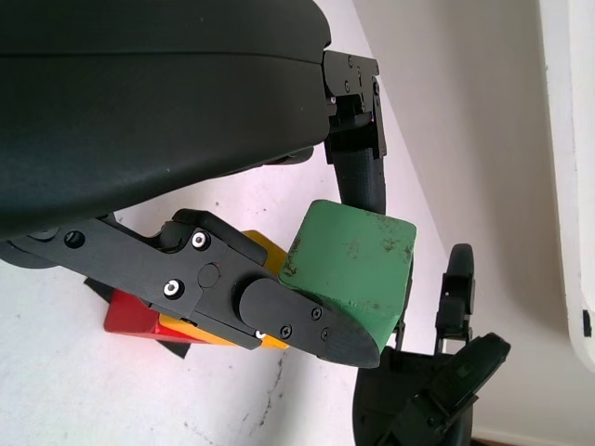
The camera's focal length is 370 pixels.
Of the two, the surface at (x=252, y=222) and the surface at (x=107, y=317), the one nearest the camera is the surface at (x=107, y=317).
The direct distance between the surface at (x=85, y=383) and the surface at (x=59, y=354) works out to 0.023 meters.
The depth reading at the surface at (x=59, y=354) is 0.187 meters.
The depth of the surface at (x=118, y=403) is 0.212 meters.
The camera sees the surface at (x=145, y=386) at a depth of 0.228 meters.
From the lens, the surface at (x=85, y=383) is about 0.197 meters away.
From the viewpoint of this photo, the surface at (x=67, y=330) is 0.191 meters away.
